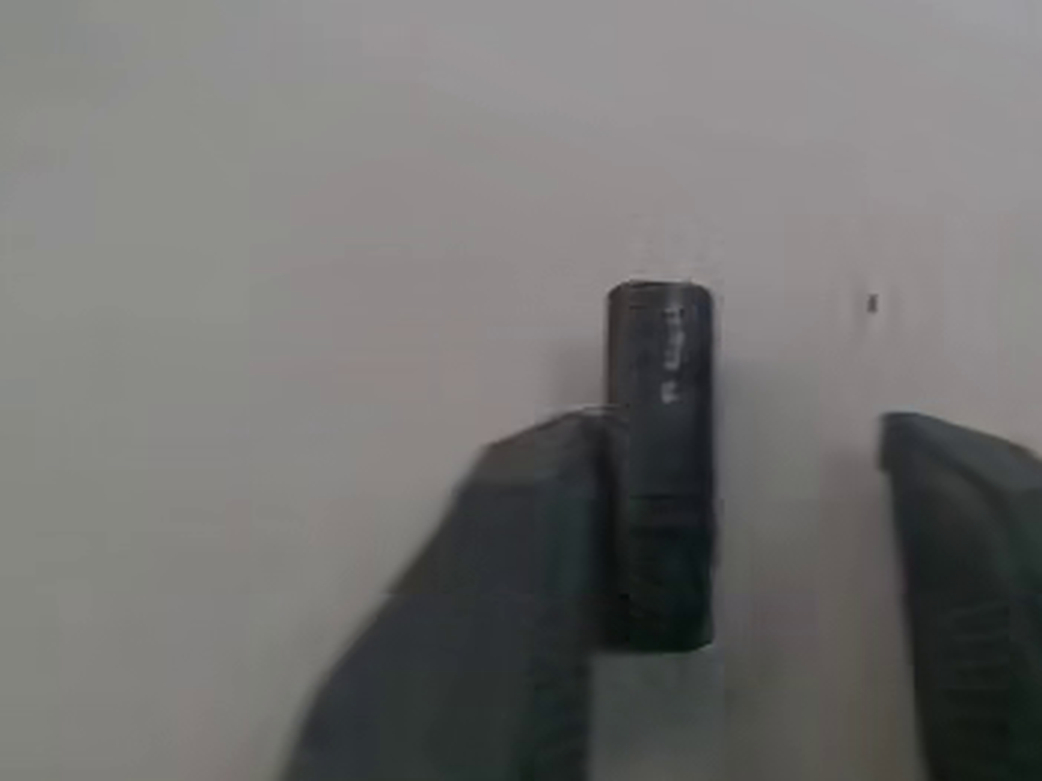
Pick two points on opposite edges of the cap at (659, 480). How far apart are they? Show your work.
Real size ≈ 3.1 cm
Endpoints: (659, 283), (659, 651)
Size in pixels = 651 - 283 = 368 px
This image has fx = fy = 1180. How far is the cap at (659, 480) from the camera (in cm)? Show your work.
Depth = focal length · real size / size in pixels = 1180 · 3.1 / 368 = 9.9 cm
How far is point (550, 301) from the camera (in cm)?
12.0
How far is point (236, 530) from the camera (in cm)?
10.1
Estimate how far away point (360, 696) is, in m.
0.064
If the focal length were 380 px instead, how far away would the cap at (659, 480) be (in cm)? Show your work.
Depth = focal length · real size / size in pixels = 380 · 3.1 / 368 = 3.2 cm
